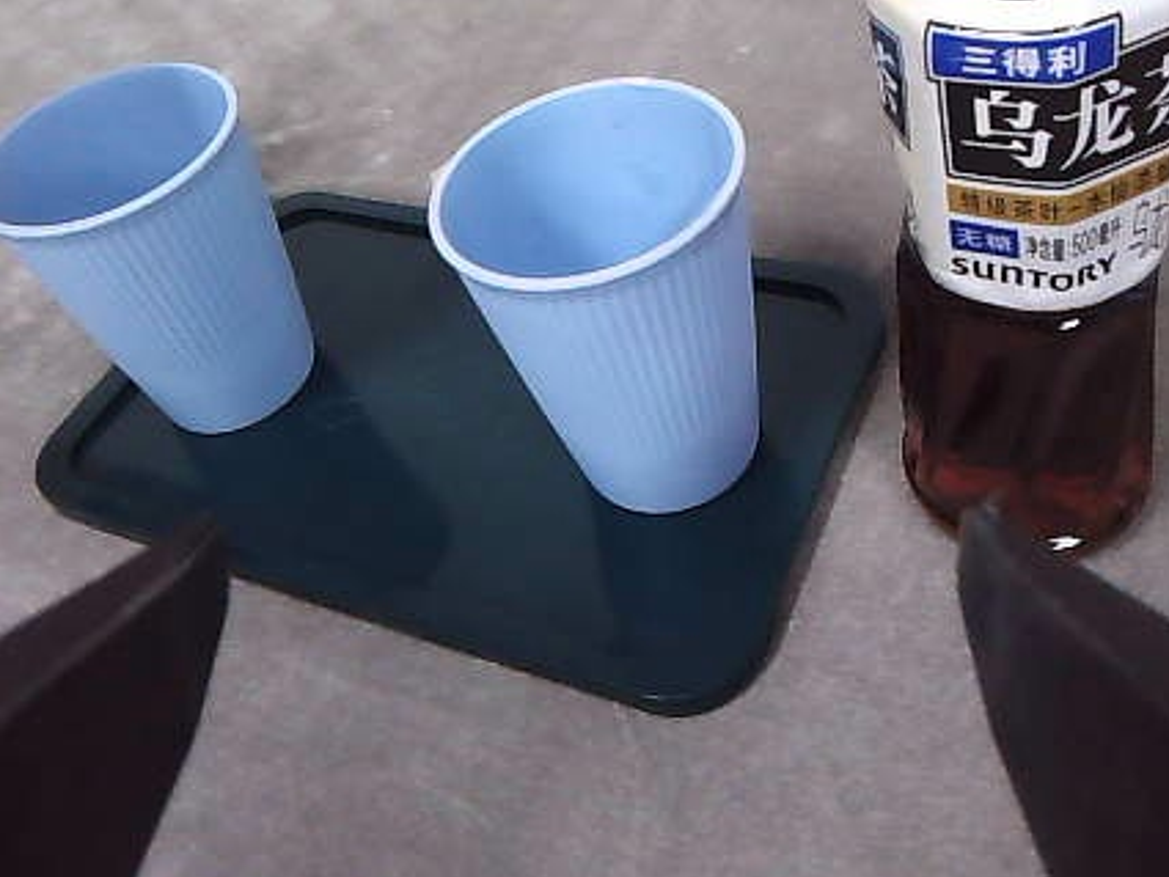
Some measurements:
Which way should the gripper drift, left or right, to bump into the cup?
=> Left
If this photo were flipped vertically, which side would the cup be on, left or right?
=> Left
